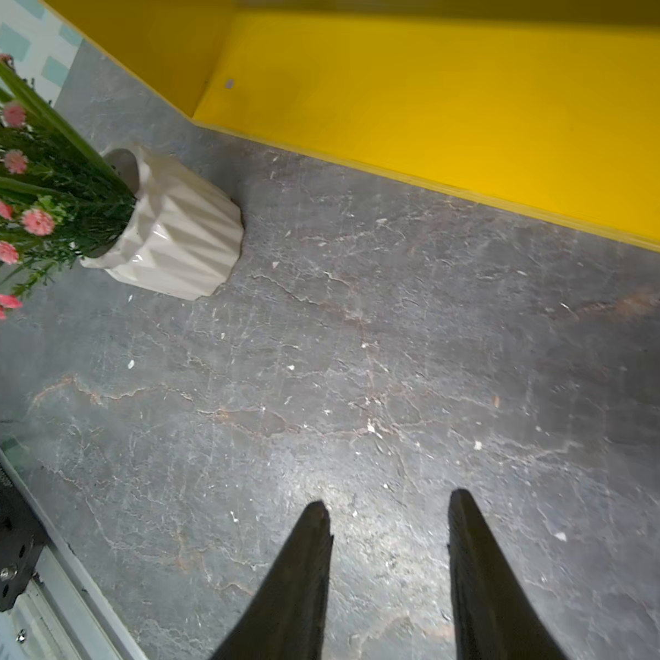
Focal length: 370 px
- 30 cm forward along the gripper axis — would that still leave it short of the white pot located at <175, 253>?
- no
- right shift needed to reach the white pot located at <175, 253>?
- no
